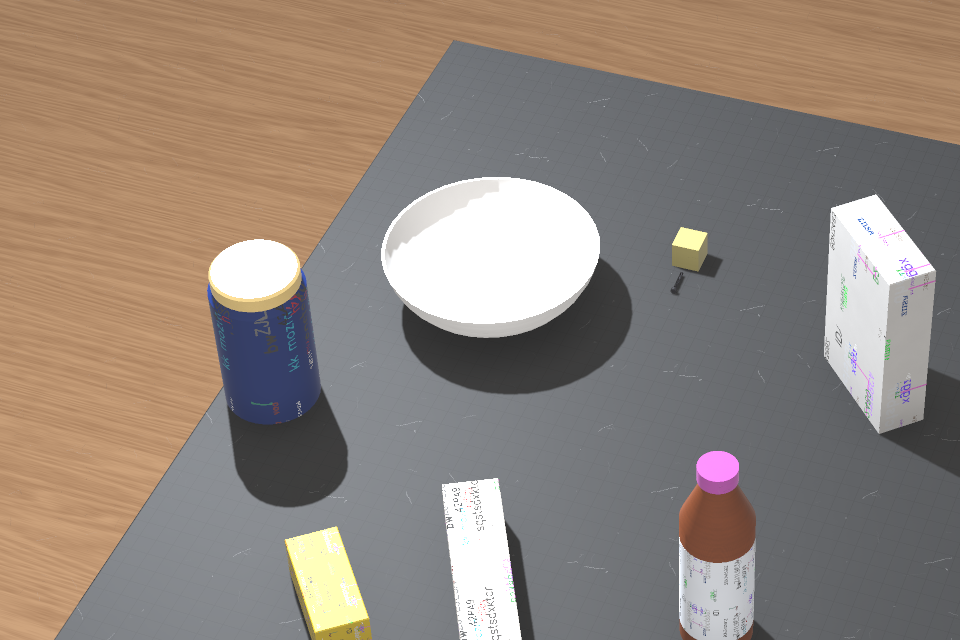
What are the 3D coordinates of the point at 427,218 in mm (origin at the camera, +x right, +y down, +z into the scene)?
(-46, -88, 2248)

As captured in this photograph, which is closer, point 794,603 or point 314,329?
point 794,603

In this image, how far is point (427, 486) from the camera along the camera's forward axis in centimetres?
206.9

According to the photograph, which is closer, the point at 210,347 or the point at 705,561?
the point at 705,561

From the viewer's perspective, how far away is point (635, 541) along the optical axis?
201.4cm

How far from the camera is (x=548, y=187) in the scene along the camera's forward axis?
2.242 metres

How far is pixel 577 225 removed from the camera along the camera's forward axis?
222.5cm

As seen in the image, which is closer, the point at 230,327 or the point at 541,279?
the point at 230,327

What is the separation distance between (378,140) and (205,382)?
550 millimetres

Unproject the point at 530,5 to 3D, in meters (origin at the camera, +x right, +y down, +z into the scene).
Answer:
(0.080, -0.500, 4.103)

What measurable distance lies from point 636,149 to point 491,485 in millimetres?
471

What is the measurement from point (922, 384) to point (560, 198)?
36.8cm

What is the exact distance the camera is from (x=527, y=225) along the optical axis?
2258 mm

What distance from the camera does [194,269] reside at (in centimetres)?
369.3

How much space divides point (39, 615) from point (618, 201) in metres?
1.245

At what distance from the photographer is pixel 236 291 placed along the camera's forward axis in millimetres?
2037

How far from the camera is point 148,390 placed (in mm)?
3519

